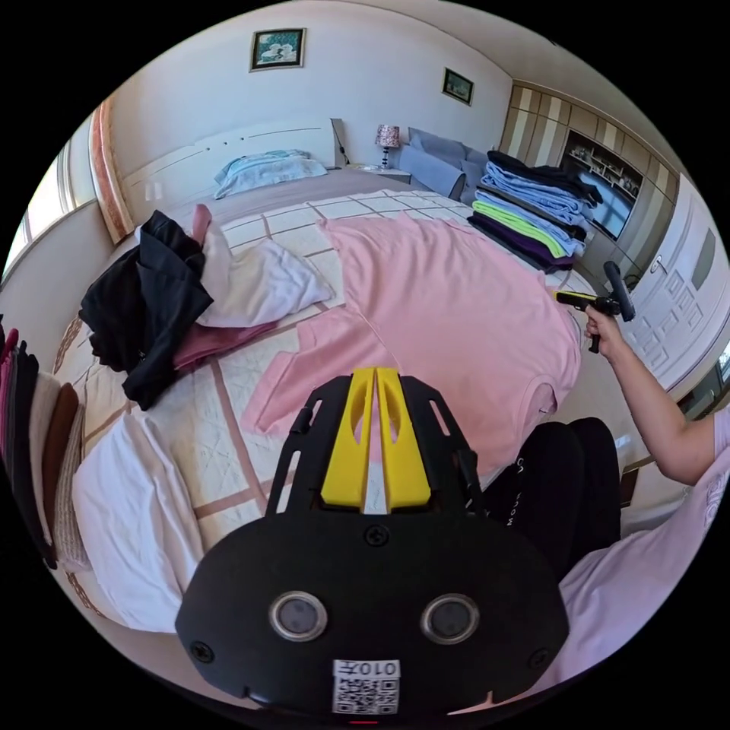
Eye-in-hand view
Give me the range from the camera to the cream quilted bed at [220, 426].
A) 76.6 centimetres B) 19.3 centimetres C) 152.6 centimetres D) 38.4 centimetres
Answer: B)
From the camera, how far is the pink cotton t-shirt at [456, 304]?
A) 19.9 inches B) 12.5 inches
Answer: B)
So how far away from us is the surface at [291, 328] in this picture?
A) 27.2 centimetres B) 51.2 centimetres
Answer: A)
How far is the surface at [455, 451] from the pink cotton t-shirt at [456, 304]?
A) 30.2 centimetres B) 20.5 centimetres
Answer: A)
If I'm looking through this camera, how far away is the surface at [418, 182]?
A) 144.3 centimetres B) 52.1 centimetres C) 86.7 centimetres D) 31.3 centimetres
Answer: A)
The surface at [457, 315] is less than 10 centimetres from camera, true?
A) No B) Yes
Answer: A)
